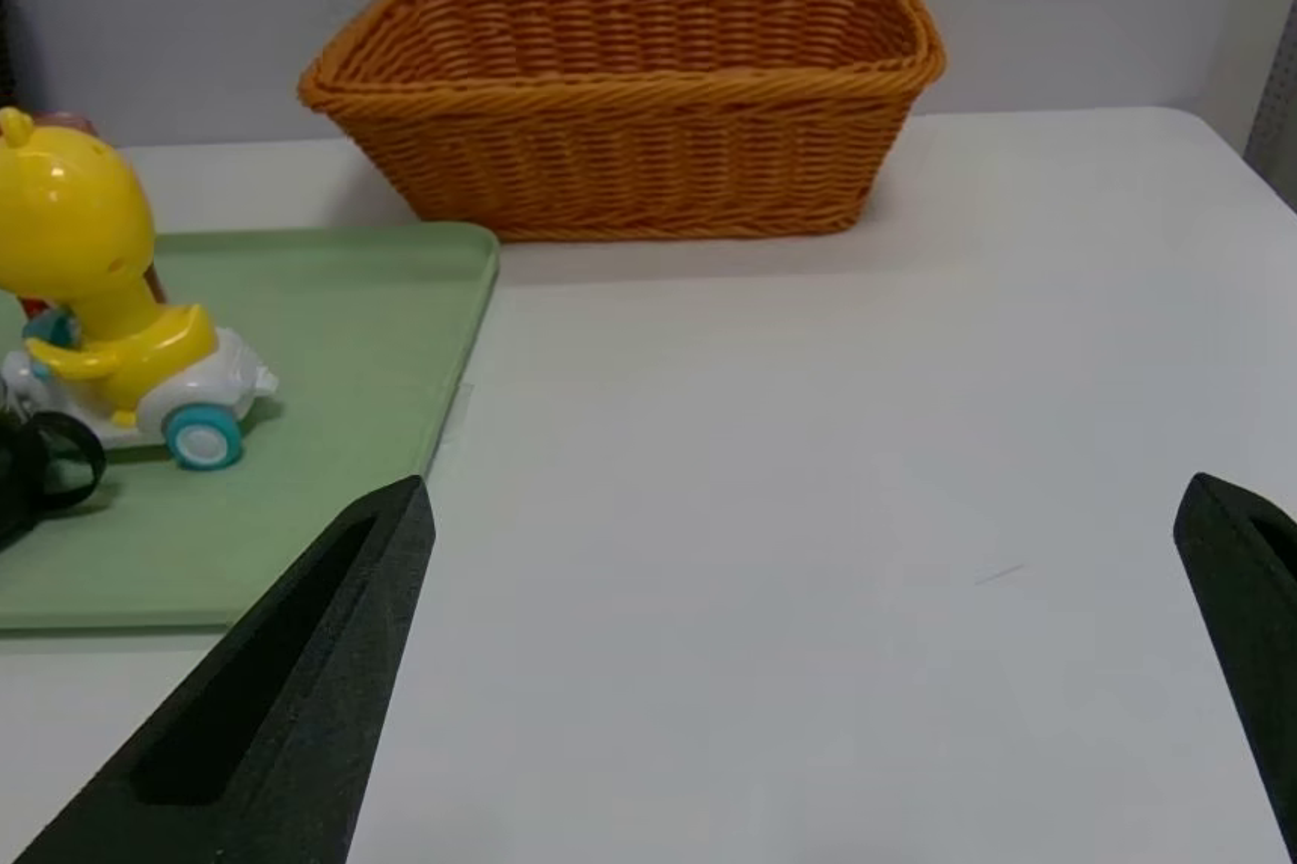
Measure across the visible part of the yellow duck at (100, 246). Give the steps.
Physical size ≈ 4.9 cm
Edges: (20, 297), (152, 214)
Size in pixels = sqrt((152 - 20)^2 + (297 - 214)^2) = 156 px
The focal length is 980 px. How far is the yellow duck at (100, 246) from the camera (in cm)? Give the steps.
Depth = focal length * physical size / size in pixels = 980 * 4.9 / 156 = 30.8 cm
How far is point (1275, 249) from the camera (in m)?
0.468
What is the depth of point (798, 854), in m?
0.246
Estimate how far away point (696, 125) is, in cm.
43.2
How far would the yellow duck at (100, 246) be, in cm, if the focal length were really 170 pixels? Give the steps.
Depth = focal length * physical size / size in pixels = 170 * 4.9 / 156 = 5.3 cm
